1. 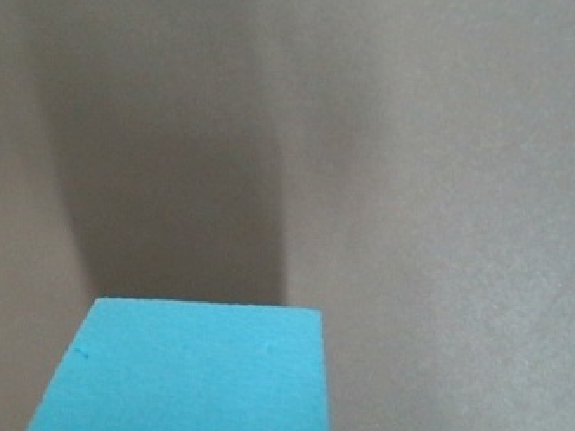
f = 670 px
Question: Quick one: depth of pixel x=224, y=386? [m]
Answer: ~0.136 m

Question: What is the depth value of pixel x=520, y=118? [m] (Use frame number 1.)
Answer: ~0.200 m

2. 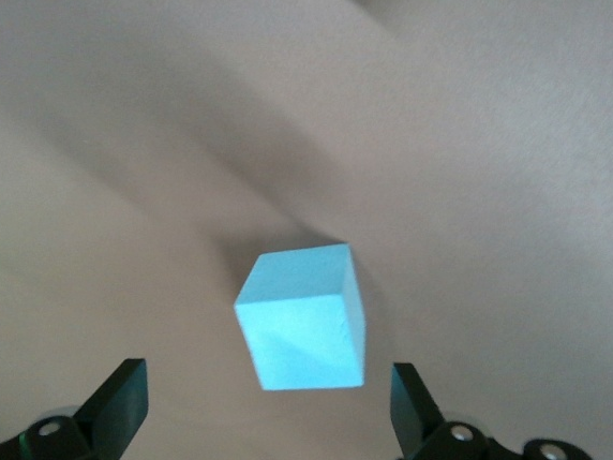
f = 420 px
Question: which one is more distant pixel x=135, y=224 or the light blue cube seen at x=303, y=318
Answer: pixel x=135, y=224

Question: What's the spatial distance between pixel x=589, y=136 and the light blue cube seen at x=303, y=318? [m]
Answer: ~0.174 m

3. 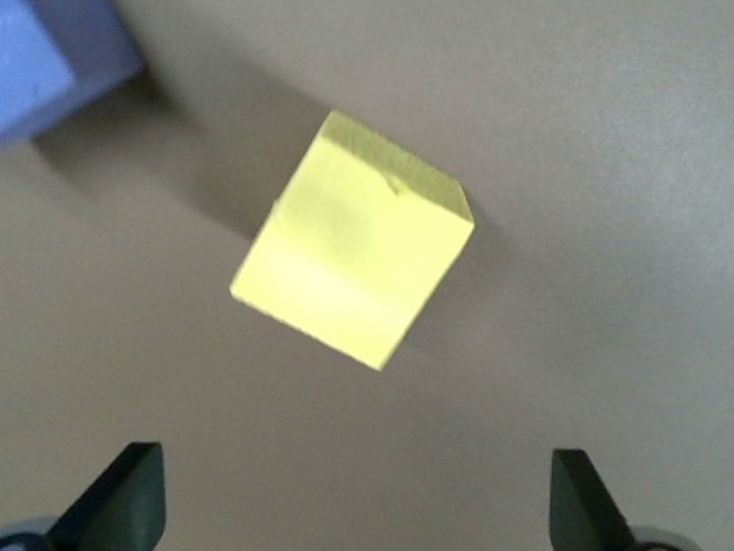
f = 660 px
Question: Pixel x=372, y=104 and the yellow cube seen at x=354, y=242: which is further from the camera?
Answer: pixel x=372, y=104

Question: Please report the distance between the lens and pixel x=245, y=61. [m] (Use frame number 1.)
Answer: ~0.206 m

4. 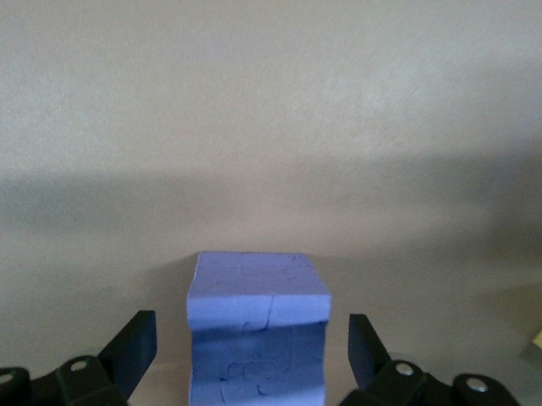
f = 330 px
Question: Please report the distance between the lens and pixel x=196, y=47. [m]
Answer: ~0.170 m

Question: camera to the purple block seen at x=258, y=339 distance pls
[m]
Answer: ~0.136 m

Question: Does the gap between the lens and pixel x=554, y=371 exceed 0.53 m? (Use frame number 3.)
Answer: no

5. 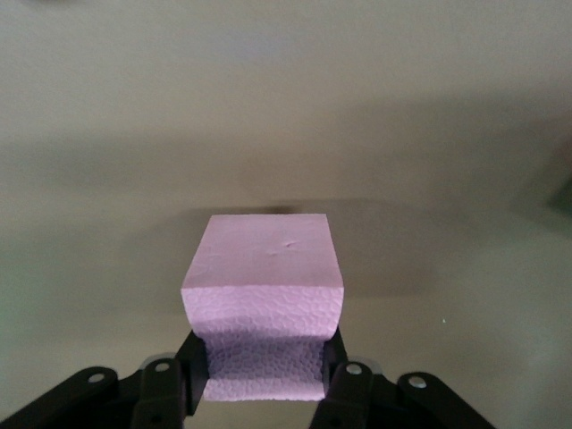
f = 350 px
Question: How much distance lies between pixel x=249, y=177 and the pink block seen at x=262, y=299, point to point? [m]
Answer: ~0.102 m

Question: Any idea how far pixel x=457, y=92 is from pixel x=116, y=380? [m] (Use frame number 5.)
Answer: ~0.210 m

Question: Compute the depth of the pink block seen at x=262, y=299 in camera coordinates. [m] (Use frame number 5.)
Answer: ~0.127 m

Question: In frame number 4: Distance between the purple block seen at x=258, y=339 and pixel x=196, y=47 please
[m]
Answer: ~0.147 m

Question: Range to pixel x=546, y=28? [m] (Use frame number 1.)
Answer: ~0.194 m

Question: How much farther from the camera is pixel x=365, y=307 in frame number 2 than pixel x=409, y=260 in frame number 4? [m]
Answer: 0.074 m

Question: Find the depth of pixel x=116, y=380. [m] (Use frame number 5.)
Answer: ~0.109 m

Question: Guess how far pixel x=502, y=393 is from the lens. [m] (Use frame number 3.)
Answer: ~0.306 m

